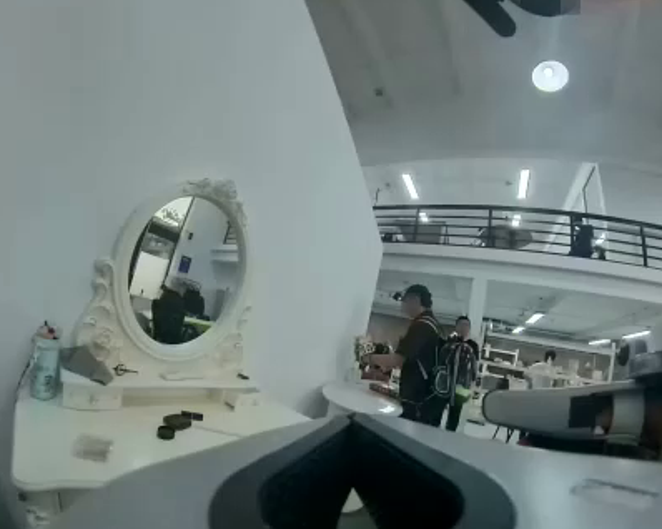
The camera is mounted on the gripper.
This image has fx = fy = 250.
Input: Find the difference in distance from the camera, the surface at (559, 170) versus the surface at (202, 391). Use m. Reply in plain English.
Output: In this image, the surface at (559, 170) is behind the surface at (202, 391) by roughly 3.13 m.
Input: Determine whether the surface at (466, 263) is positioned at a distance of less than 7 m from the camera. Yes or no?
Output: Yes.
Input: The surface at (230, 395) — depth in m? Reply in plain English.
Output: The distance between the camera and the surface at (230, 395) comes out to 0.88 m.
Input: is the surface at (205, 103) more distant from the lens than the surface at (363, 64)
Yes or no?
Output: No.
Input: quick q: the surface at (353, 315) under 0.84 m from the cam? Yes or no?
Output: No.
